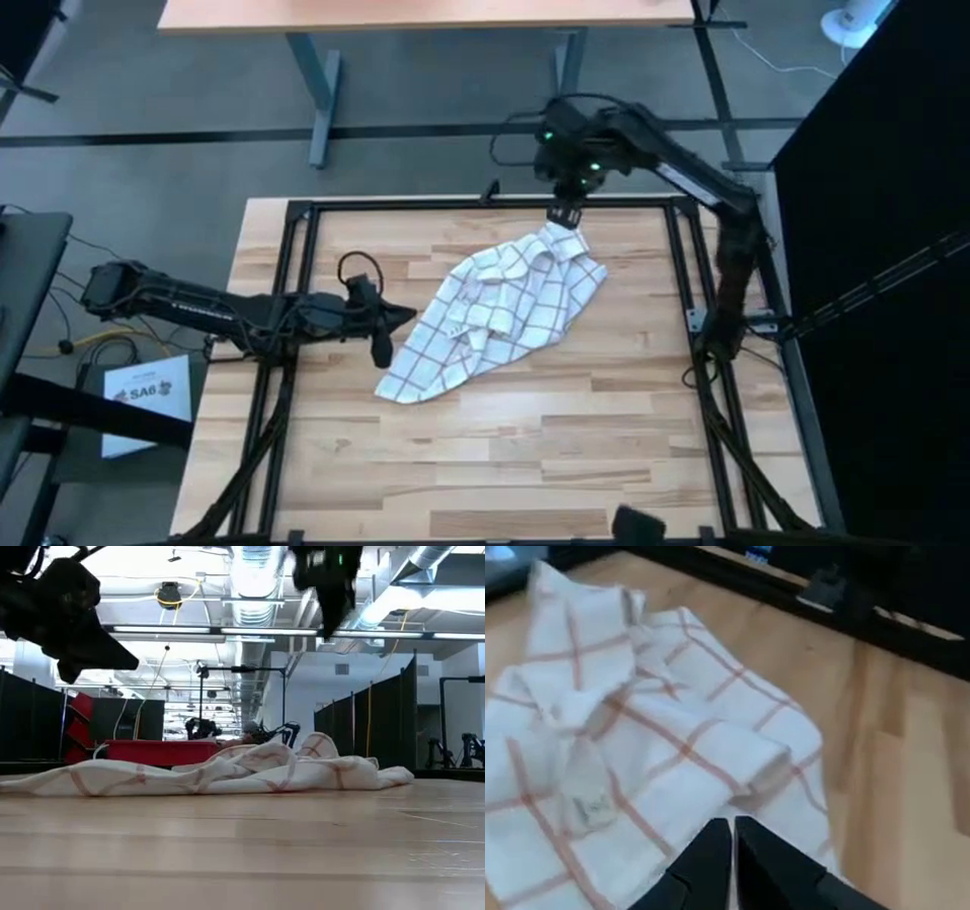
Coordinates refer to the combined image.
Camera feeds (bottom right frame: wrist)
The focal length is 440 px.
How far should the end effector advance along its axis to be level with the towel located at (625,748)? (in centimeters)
22.6 centimeters

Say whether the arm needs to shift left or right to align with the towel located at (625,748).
Left

